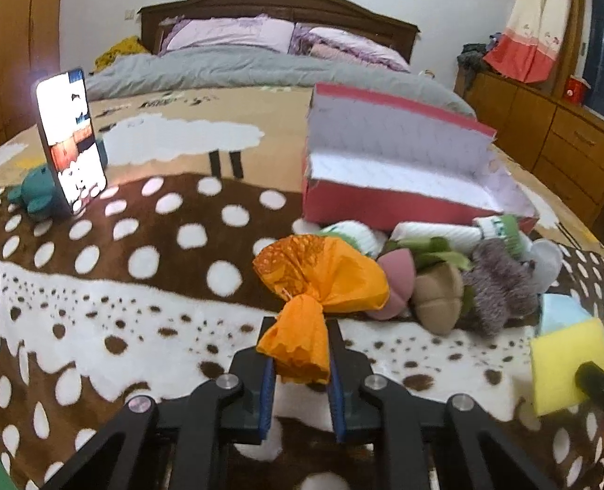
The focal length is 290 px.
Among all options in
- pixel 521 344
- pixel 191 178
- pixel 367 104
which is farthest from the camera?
pixel 367 104

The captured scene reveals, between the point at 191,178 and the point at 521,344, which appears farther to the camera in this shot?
the point at 191,178

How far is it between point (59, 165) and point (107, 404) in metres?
0.24

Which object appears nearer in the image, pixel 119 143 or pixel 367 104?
pixel 367 104

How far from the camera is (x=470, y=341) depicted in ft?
0.62

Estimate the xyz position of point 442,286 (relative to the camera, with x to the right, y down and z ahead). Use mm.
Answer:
(98, 29, 181)

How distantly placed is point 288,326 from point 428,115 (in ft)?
1.18

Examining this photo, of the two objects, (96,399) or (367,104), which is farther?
(367,104)

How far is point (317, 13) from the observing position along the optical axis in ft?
5.18

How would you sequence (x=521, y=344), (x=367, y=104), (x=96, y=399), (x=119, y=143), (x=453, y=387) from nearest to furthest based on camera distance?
(x=96, y=399) → (x=453, y=387) → (x=521, y=344) → (x=367, y=104) → (x=119, y=143)

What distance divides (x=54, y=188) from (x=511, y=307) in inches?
17.76

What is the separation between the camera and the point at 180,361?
150 millimetres

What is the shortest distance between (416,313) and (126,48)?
2303 millimetres

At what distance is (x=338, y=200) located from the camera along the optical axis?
0.25 m

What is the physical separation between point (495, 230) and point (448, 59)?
7.902 ft

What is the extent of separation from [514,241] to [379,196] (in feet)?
0.47

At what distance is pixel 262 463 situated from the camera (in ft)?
0.36

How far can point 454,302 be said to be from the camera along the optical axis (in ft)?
0.58

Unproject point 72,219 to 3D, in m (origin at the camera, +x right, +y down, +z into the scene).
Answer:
(-0.244, -0.029, 0.233)

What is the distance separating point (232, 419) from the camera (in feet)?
0.21

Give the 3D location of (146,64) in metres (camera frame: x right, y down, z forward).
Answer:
(-0.675, -0.802, 0.941)

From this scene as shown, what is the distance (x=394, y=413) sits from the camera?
0.06 meters

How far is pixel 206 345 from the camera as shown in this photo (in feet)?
0.53
